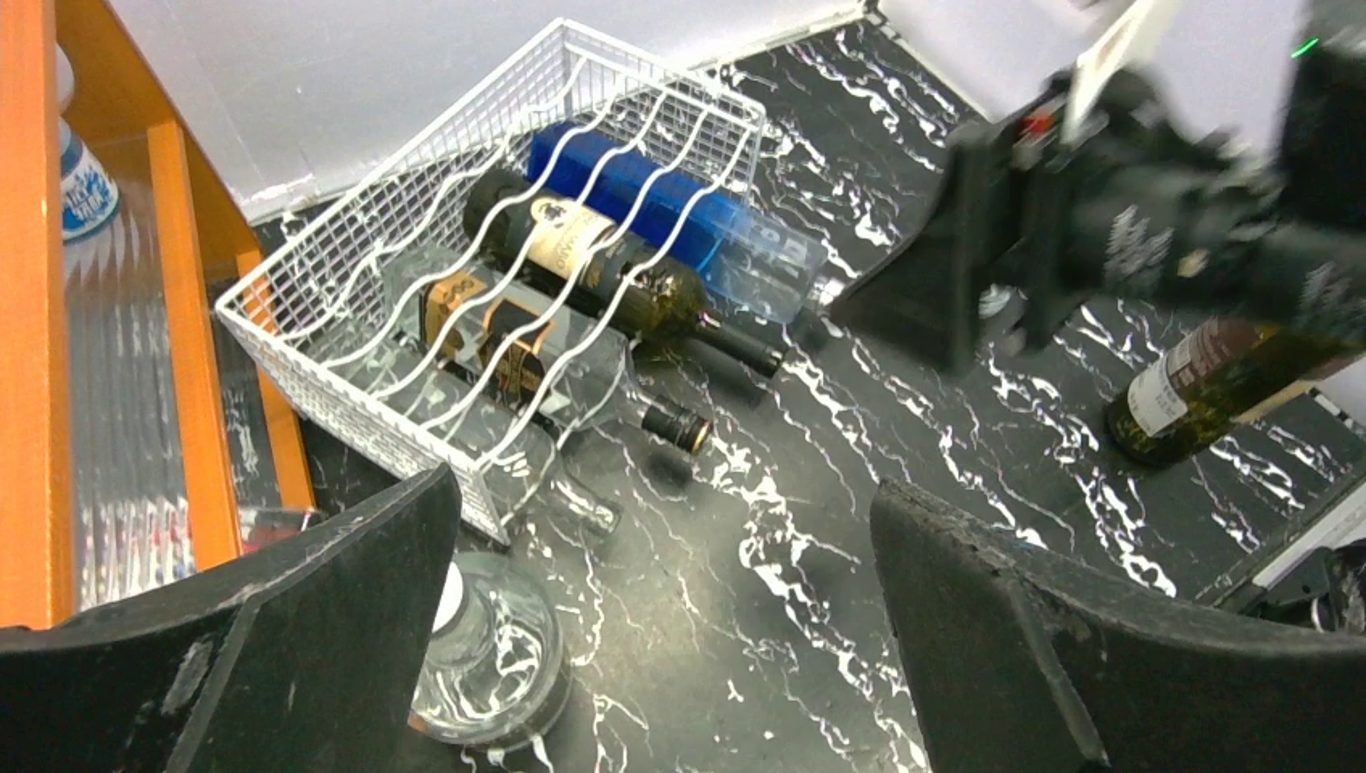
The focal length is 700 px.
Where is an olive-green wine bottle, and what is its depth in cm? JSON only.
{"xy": [1231, 374], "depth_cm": 47.8}
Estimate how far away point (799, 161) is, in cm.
73.9
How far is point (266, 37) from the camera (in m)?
0.566
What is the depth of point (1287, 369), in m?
0.453
